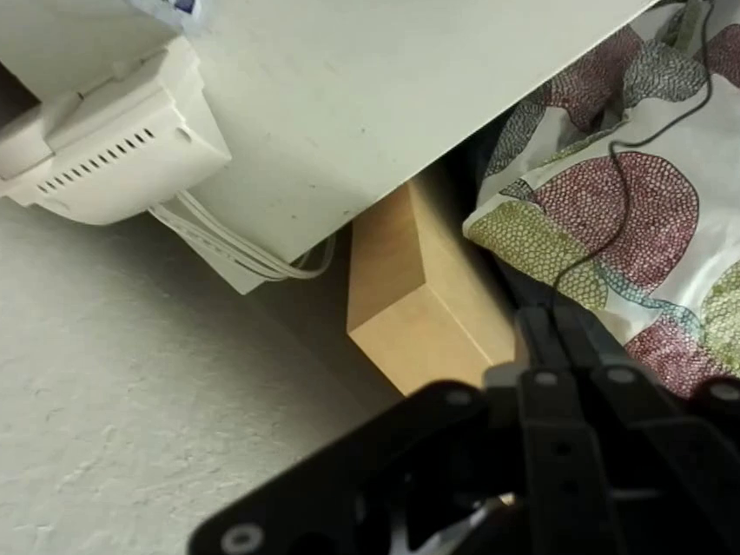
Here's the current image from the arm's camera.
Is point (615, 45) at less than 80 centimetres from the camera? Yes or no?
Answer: yes
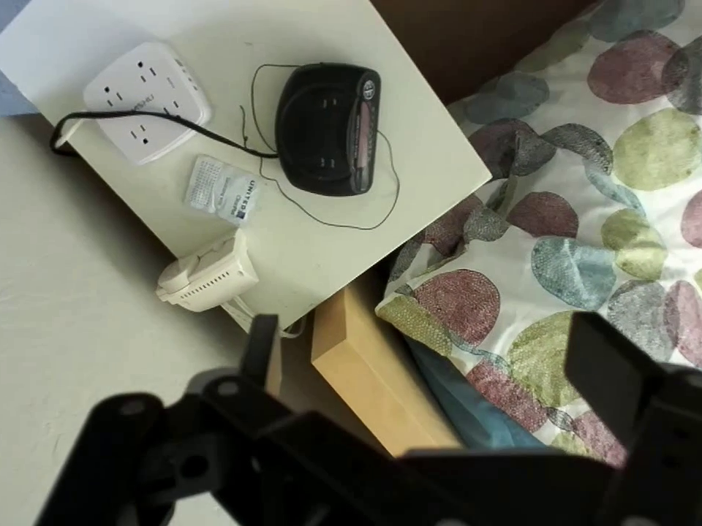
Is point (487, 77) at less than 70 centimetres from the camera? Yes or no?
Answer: no
